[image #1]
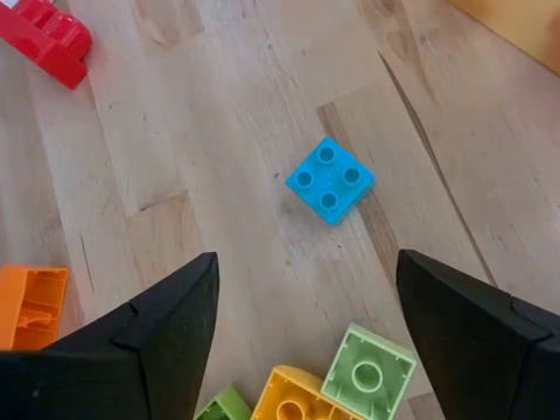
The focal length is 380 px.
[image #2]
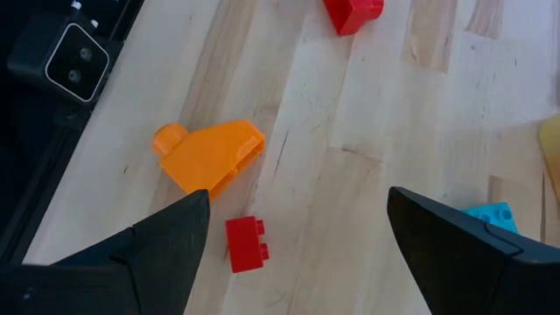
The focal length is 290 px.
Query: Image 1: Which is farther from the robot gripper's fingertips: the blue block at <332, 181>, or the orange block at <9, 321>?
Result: orange block
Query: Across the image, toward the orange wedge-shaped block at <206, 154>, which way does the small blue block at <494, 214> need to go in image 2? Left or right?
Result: left
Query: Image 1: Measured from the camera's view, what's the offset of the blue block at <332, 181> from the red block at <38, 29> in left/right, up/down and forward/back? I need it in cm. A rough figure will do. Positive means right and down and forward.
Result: (18, 10, -5)
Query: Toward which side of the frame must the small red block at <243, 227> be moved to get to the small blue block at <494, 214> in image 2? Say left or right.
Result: right
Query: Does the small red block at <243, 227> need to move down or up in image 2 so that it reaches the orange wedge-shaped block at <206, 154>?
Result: up
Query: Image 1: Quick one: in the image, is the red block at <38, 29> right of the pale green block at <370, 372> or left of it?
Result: left
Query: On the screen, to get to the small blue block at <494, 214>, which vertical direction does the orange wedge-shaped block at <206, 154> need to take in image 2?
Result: down
